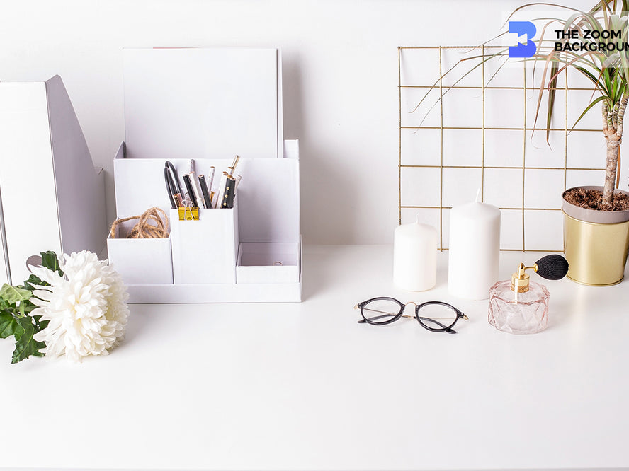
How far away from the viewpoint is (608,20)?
3.21 feet

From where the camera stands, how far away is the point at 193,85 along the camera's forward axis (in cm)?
113

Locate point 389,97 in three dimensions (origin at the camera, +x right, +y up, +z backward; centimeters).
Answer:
(13, 25, -117)

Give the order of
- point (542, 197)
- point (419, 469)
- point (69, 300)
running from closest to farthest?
point (419, 469) < point (69, 300) < point (542, 197)

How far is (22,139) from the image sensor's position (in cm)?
93

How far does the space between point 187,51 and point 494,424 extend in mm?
777

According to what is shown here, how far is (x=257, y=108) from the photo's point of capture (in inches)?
44.4

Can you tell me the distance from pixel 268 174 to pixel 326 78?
22 cm

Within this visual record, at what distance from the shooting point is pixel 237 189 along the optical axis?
108 cm

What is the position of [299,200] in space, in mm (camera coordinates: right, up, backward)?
(-25, 57, -1071)

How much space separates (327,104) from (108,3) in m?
0.41

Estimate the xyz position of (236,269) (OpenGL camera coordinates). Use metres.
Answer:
(-0.12, -0.05, -1.00)

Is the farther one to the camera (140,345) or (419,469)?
(140,345)

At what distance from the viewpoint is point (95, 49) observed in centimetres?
115

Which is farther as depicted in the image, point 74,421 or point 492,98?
point 492,98

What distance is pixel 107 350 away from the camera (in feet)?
2.89

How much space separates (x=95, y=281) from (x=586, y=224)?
2.40ft

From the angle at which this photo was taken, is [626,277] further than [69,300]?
Yes

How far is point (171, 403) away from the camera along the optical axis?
771 mm

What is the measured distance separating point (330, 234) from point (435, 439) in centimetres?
61

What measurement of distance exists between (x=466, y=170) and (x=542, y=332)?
15.3 inches

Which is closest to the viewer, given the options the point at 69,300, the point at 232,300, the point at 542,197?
the point at 69,300

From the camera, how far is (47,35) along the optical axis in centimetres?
114
